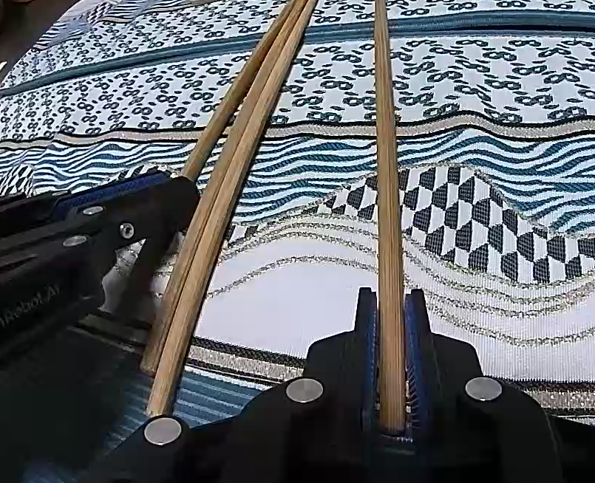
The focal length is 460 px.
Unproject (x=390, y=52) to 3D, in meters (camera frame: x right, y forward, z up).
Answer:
(0.042, 0.198, 0.089)

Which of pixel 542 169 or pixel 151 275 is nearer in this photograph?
pixel 542 169

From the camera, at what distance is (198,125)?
0.708 ft

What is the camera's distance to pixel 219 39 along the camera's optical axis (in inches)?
9.99

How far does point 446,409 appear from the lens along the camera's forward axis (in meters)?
0.074

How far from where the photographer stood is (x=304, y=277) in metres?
0.149

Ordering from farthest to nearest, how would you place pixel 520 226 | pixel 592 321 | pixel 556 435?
pixel 520 226 > pixel 592 321 > pixel 556 435

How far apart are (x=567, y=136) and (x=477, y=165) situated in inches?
1.47

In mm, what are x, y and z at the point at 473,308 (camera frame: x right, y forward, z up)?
(50, 123, -20)

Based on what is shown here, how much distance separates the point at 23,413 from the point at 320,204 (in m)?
0.154

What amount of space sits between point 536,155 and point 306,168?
8.6 cm

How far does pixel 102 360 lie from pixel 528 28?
0.775 ft

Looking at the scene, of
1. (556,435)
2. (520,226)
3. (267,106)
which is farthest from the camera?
(267,106)

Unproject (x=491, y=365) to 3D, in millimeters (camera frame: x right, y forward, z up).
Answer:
(51, 113, -35)

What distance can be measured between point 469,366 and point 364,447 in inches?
1.16

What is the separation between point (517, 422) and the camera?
65 millimetres

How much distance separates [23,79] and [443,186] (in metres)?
0.396

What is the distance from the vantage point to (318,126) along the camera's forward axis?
18.4 cm

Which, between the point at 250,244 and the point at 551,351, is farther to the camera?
the point at 250,244

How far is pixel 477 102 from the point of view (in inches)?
6.40

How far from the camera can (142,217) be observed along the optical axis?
6.02 inches

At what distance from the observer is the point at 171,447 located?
0.070 meters

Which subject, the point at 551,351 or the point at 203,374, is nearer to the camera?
the point at 551,351
